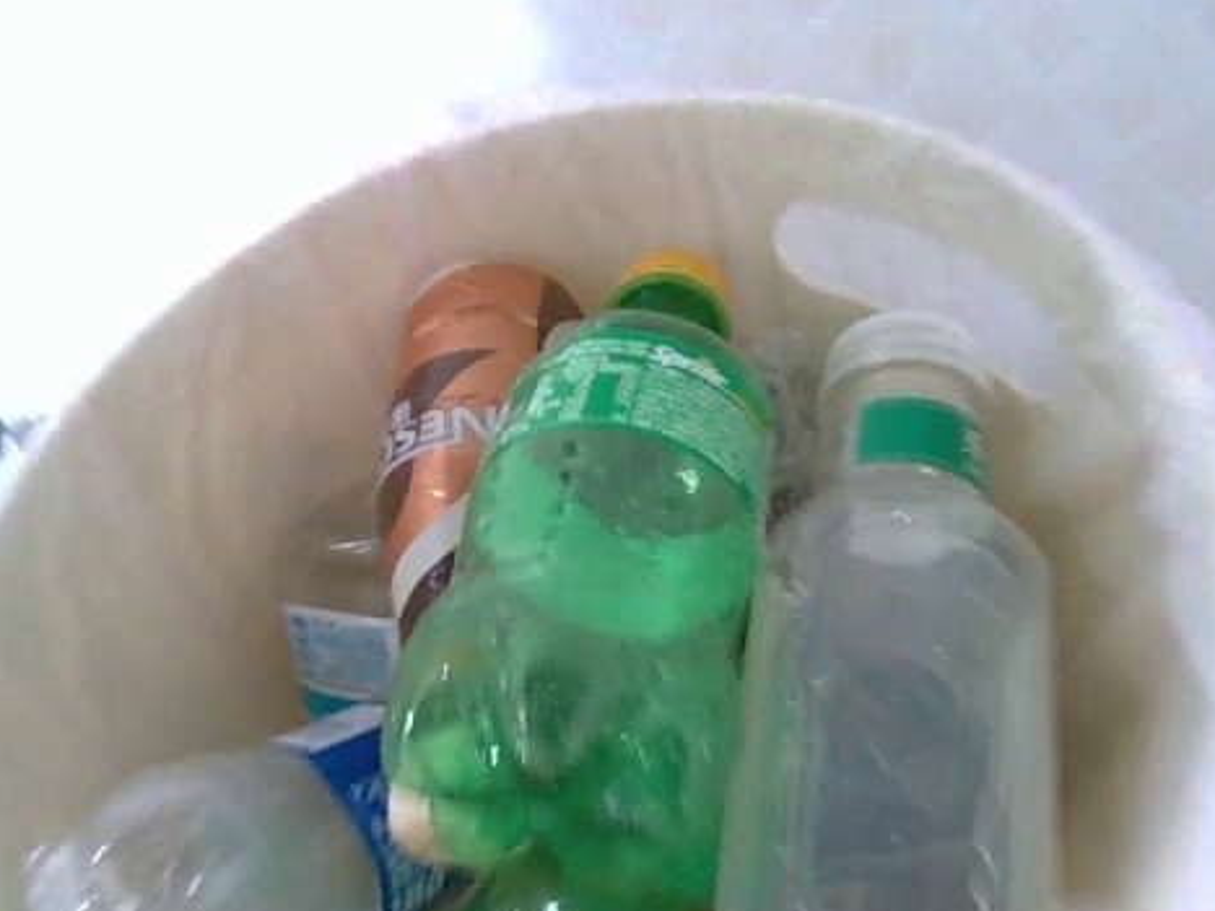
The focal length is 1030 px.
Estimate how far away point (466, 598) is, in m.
0.188
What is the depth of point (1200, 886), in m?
0.130
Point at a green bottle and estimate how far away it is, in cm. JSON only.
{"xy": [564, 702], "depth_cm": 17.6}
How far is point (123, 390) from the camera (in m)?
0.258
